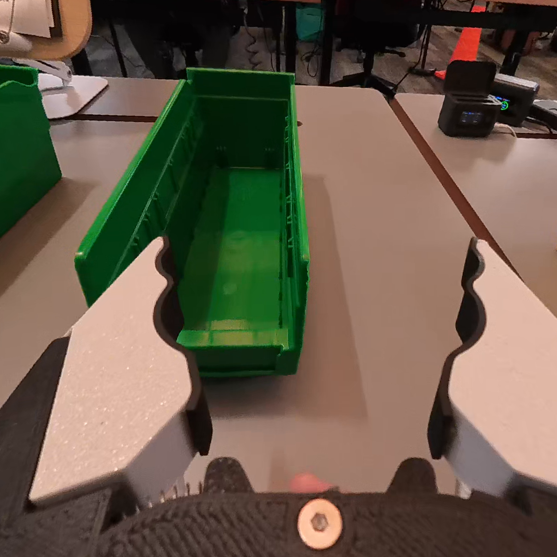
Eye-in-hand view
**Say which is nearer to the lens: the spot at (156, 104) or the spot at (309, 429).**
It's the spot at (309, 429).

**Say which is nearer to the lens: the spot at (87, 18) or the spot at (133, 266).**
It's the spot at (133, 266).

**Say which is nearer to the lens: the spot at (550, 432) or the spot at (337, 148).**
It's the spot at (550, 432).

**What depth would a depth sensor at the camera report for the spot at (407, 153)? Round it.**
Somewhere near 47 centimeters.

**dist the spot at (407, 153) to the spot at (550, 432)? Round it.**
Just about 48 centimeters.

